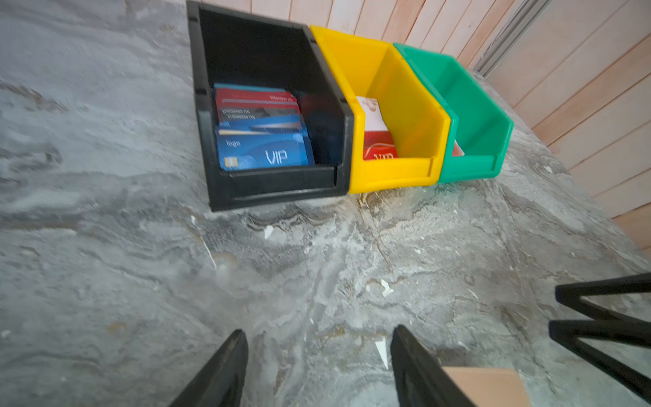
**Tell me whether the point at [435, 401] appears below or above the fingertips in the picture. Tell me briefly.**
The point at [435, 401] appears below the fingertips in the picture.

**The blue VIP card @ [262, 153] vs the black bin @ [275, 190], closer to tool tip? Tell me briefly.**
Nearer: the black bin

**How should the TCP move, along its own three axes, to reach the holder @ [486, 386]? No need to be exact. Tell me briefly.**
To get to the holder @ [486, 386]: 5 inches to the right, 3 inches down and 1 inch forward.

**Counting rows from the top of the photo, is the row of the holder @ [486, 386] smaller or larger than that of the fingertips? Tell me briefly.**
The row number is larger for the holder @ [486, 386].

